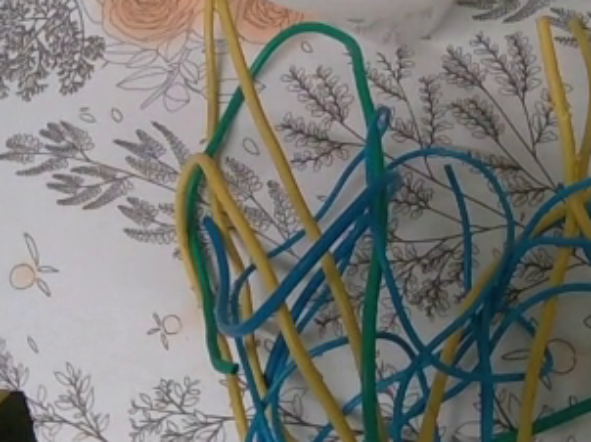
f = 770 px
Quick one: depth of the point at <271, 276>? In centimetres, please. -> 21.1 centimetres
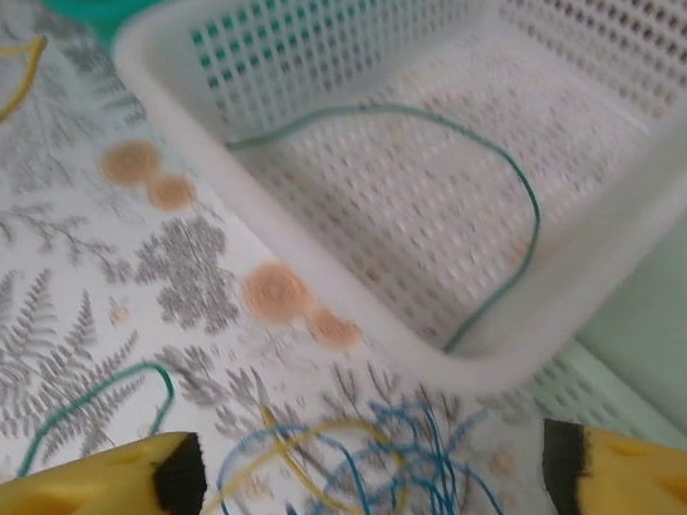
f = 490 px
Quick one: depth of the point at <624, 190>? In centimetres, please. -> 34.1 centimetres
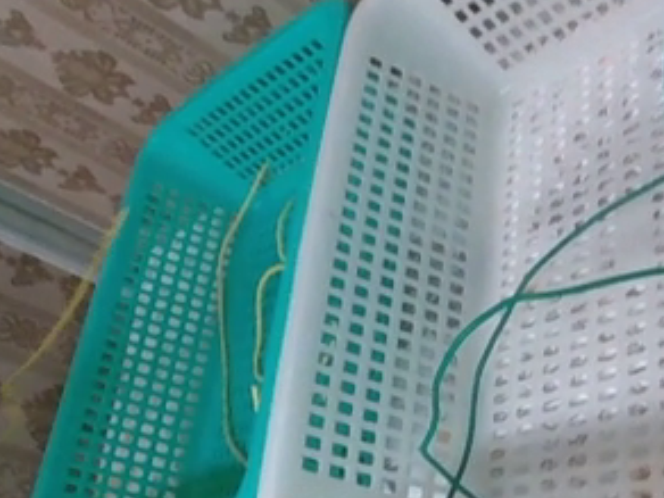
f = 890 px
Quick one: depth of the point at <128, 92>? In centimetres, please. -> 76.9 centimetres
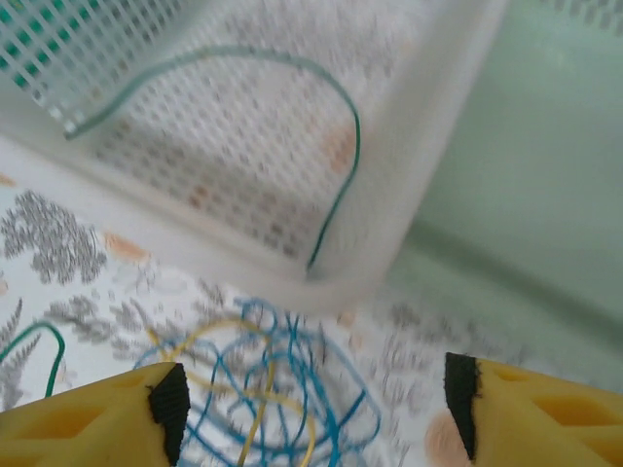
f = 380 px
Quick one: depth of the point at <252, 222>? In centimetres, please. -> 27.4 centimetres
